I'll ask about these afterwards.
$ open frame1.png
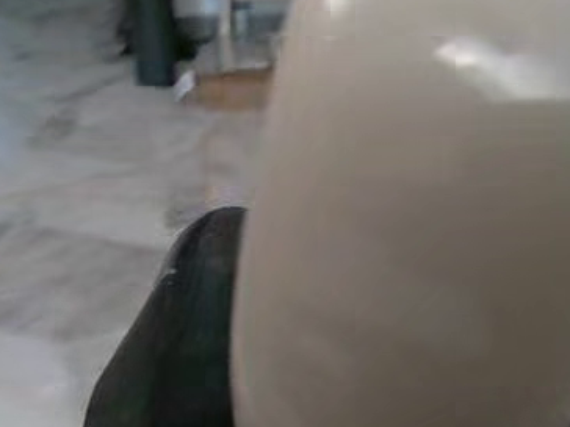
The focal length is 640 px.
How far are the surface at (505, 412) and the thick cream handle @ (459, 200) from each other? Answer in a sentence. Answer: Going straight from the surface at (505, 412) to the thick cream handle @ (459, 200) covers 2.5 cm.
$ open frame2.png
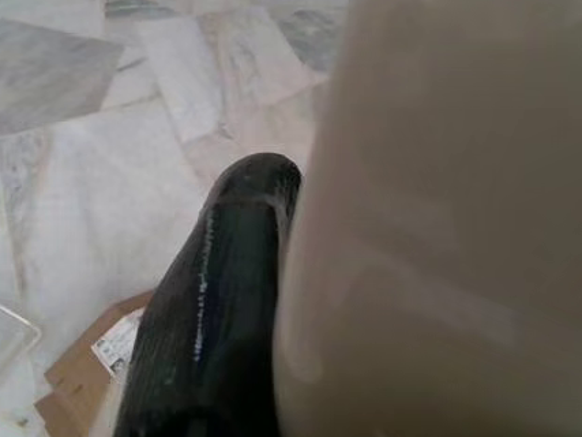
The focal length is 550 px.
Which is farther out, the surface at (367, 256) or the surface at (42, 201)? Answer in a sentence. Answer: Of the surface at (367, 256) and the surface at (42, 201), the one sitting further away is the surface at (42, 201).
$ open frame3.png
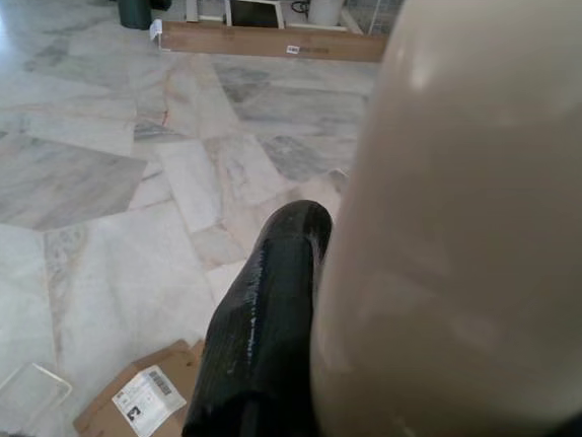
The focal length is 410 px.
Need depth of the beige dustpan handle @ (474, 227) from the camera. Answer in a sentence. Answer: The estimated depth of the beige dustpan handle @ (474, 227) from the camera is 5.9 cm.
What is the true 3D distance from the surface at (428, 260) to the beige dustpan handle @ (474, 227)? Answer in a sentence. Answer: A string stretched from the surface at (428, 260) to the beige dustpan handle @ (474, 227) would measure 0.8 cm.
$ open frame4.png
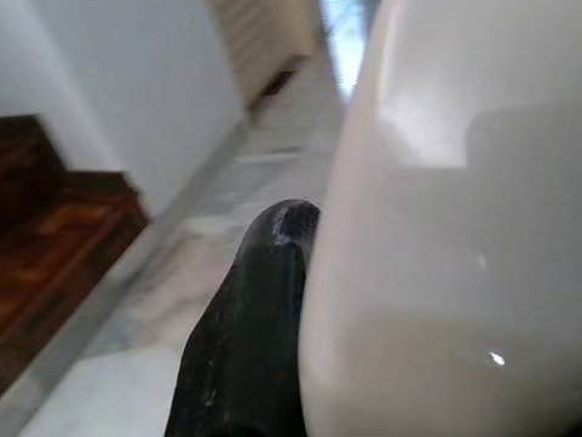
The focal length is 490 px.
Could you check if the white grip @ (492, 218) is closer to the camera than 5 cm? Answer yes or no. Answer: no
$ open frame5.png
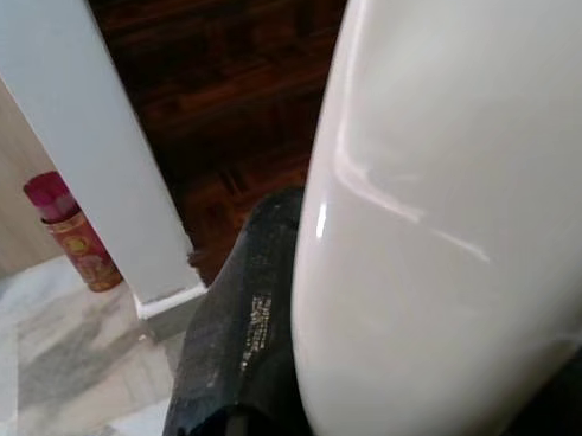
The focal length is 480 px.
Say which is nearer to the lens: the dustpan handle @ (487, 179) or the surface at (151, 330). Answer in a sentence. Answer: The nearer to the camera, of the dustpan handle @ (487, 179) and the surface at (151, 330), is the dustpan handle @ (487, 179).
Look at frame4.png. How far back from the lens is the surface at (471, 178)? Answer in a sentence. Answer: The surface at (471, 178) sits 6.4 cm from the camera.
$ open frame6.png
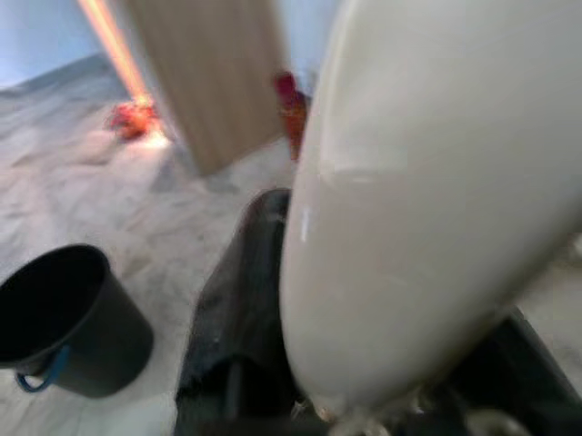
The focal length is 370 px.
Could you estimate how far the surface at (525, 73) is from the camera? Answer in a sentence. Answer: The distance from the camera to the surface at (525, 73) is 6.0 cm.
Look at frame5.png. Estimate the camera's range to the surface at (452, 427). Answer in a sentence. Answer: The z-distance from the camera to the surface at (452, 427) is 6.4 cm.
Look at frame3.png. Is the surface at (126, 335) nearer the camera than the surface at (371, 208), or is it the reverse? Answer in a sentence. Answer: Weighing the surface at (126, 335) against the surface at (371, 208) for camera distance, the nearer is the surface at (371, 208).
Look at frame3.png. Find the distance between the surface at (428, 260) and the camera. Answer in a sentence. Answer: The surface at (428, 260) appears at a camera distance of 6.3 cm.
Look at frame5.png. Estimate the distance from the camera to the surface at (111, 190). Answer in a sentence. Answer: The z-distance from the camera to the surface at (111, 190) is 83.5 cm.
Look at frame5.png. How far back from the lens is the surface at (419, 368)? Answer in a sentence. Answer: The depth at the surface at (419, 368) is 6.3 cm.
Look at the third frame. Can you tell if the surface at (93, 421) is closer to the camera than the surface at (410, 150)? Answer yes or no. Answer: no
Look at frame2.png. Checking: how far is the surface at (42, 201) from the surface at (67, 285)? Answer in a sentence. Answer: Between the surface at (42, 201) and the surface at (67, 285), the distance is 16.1 cm.
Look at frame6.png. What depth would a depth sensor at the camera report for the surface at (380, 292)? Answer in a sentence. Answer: The depth of the surface at (380, 292) is 7.2 cm.
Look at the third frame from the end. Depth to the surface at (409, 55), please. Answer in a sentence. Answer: Seen from the camera, the surface at (409, 55) lies at a depth of 6.9 cm.
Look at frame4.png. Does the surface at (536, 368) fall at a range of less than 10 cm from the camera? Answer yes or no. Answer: yes
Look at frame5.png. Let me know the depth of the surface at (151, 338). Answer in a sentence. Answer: The distance between the camera and the surface at (151, 338) comes out to 105.7 cm.
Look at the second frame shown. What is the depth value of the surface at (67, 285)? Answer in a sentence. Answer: Relative to the camera, the surface at (67, 285) sits at a depth of 80.5 cm.
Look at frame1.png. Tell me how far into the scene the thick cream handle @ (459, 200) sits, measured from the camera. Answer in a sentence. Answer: The distance between the lens and the thick cream handle @ (459, 200) is 5.7 cm.
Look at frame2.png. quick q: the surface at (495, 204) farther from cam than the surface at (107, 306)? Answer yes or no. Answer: no
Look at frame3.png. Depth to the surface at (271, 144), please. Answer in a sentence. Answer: The estimated depth of the surface at (271, 144) from the camera is 125.8 cm.
